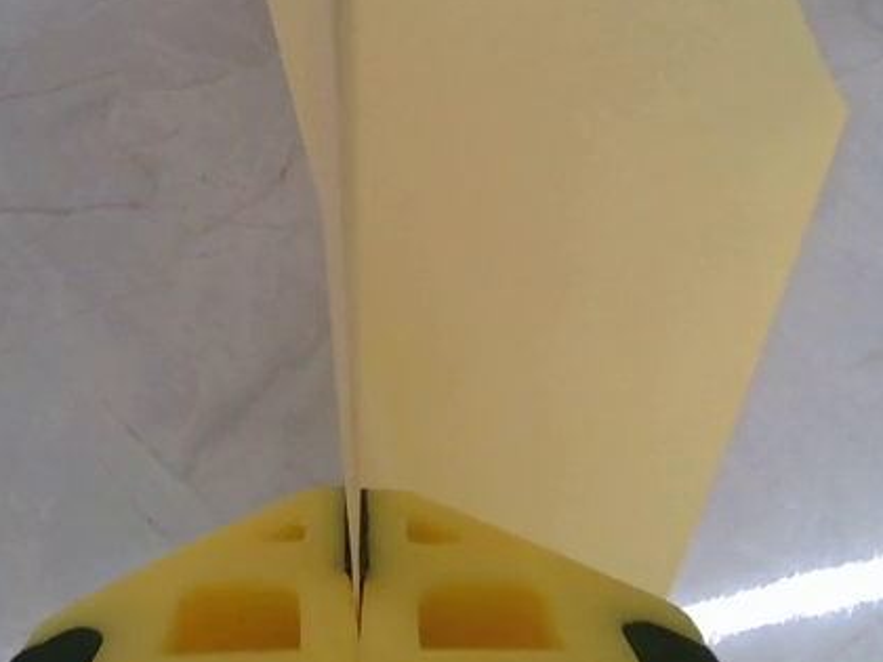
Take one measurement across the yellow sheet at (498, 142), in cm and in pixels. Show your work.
Actual size ≈ 9.6 cm
Opposite edges: (316, 178), (826, 79)
Apparent size = √((826 - 316)² + (178 - 79)²) = 520 px
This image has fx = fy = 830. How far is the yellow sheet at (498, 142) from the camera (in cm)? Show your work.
Depth = focal length × actual size / apparent size = 830 × 9.6 / 520 = 15.3 cm
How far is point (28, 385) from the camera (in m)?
0.16
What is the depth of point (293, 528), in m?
0.08
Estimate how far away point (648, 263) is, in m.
0.15
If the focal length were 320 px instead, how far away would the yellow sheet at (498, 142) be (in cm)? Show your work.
Depth = focal length × actual size / apparent size = 320 × 9.6 / 520 = 5.9 cm
